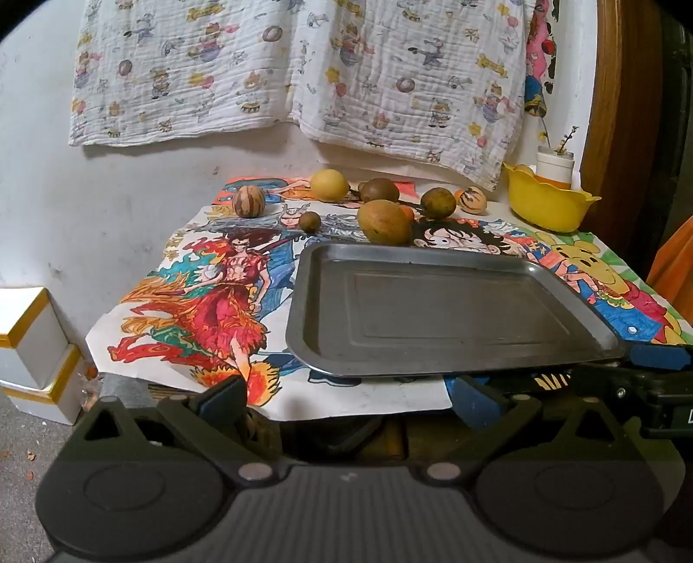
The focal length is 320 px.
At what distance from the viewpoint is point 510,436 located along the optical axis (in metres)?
0.066

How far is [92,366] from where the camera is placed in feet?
2.615

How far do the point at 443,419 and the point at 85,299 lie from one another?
93.6 centimetres

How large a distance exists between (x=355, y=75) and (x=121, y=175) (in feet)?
1.712

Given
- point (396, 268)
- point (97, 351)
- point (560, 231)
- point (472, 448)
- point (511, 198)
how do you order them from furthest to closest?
1. point (511, 198)
2. point (560, 231)
3. point (396, 268)
4. point (97, 351)
5. point (472, 448)

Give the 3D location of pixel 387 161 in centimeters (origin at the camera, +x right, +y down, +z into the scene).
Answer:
(7.5, -27.1, 58.3)

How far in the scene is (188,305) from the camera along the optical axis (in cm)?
25.5

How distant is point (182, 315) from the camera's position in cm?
24.0

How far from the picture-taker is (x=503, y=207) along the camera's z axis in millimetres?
631

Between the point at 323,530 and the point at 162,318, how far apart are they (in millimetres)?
226

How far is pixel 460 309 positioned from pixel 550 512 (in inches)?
10.00

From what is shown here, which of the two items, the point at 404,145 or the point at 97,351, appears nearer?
the point at 97,351

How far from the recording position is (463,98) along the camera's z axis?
507mm

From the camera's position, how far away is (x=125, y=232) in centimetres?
59.6

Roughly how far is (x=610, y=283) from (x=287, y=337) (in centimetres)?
49.3

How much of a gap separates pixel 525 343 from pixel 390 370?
5.50 inches

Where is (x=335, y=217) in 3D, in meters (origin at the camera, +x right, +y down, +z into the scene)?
(-0.021, -0.117, 0.446)

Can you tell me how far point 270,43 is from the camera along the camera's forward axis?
410mm

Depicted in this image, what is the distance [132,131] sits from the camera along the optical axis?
1.535 feet

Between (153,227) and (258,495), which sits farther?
(153,227)

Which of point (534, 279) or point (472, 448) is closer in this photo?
point (472, 448)

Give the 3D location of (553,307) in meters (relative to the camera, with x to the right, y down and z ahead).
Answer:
(0.222, 0.009, 0.299)

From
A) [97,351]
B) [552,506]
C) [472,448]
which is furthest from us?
[97,351]
